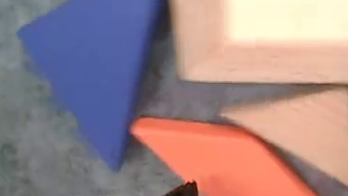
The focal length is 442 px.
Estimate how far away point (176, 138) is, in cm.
12.8
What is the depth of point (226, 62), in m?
0.117
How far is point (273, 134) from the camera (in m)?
0.126
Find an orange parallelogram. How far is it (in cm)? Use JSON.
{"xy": [244, 181], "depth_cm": 13.4}
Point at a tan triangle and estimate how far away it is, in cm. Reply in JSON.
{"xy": [312, 133], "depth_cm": 12.5}
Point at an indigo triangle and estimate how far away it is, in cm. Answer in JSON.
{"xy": [102, 51], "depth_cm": 11.7}
